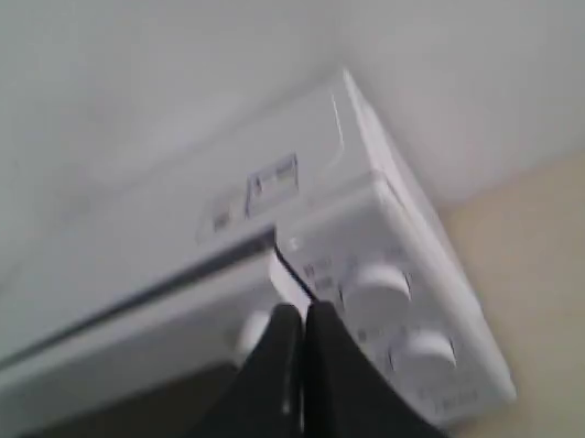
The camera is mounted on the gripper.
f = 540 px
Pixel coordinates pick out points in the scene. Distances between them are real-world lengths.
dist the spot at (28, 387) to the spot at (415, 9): 20 inches
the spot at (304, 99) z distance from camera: 24 inches
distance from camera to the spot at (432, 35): 24 inches
